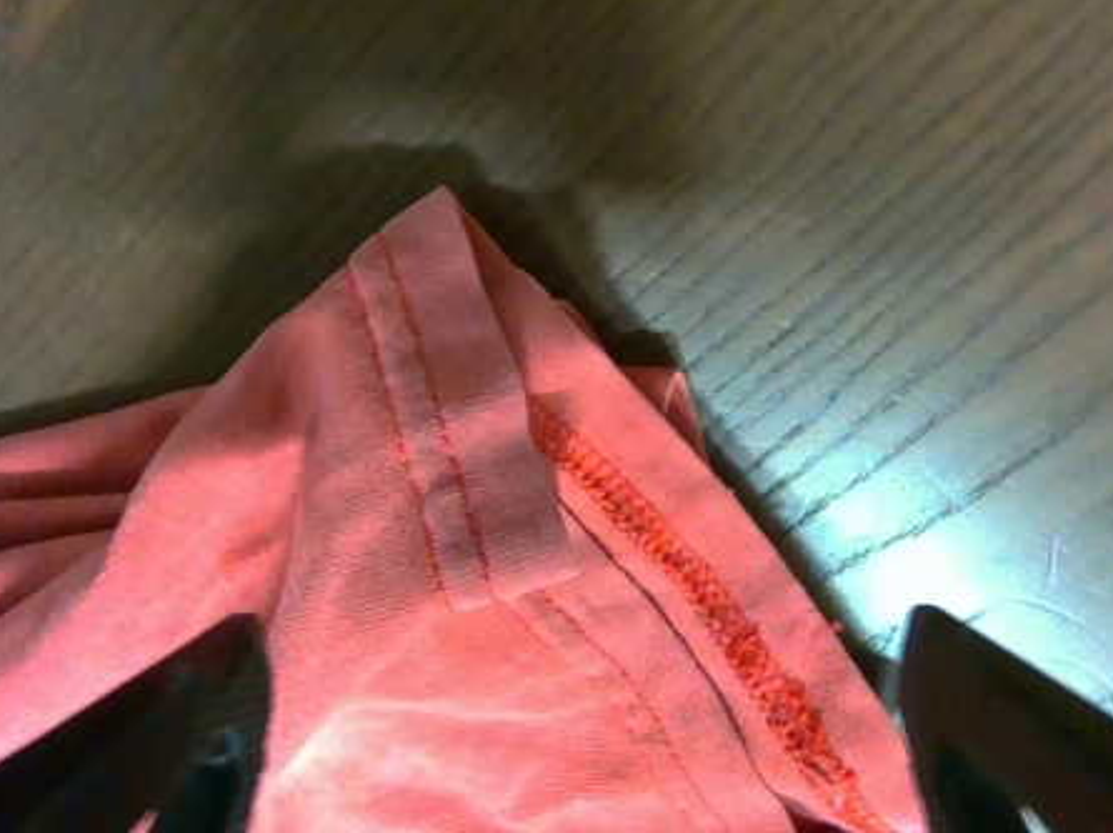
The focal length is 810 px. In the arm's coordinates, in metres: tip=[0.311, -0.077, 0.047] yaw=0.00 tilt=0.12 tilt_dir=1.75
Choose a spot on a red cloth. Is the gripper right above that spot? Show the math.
Red cloth: pixel (426, 491)
Spot straight below the gripper: (583, 521)
Gap right in the picture: about -0.021 m
Gap up in the picture: about 0.014 m
Picture right, in the arm's axes = (cos(yaw), sin(yaw)) = (cos(0.00), sin(0.00)) = (1.000, 0.000)
Picture up, in the arm's axes = (-sin(yaw), cos(yaw)) = (0.000, 1.000)
Move = gap right * picture right + gap up * picture up = -0.021 * (1.000, 0.000) + 0.014 * (0.000, 1.000) = (-0.021, 0.014) m
New position = tip + move = (0.311, -0.077) + (-0.021, 0.014) = (0.290, -0.063) m
Distance to move = sqrt((-0.021)^2 + 0.014^2) = 0.025 m
Lined up (within 0.02 m)? 0.025 >= 0.02, so no
